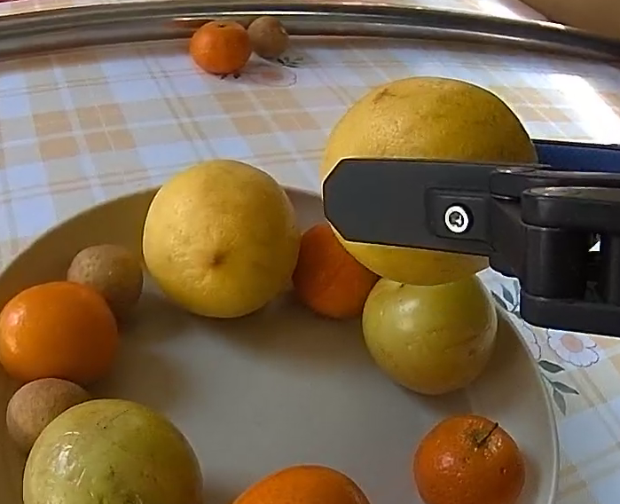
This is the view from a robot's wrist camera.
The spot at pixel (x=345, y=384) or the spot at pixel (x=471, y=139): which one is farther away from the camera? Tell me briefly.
The spot at pixel (x=345, y=384) is the farther one.
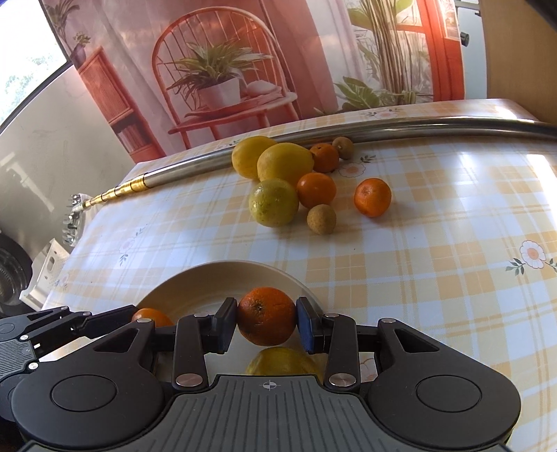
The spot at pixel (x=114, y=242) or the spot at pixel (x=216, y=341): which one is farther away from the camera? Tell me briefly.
The spot at pixel (x=114, y=242) is the farther one.
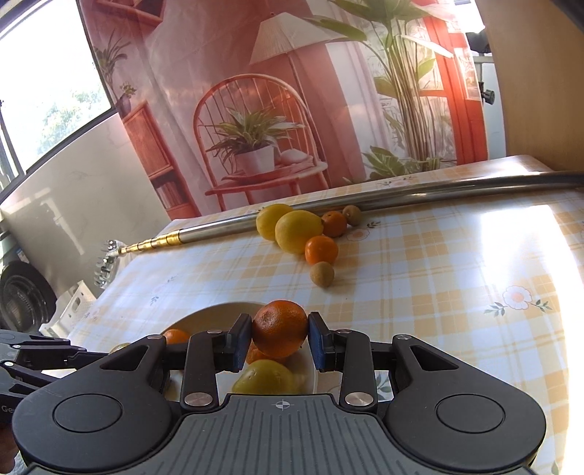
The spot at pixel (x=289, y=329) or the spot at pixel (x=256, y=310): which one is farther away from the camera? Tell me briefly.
The spot at pixel (x=256, y=310) is the farther one.
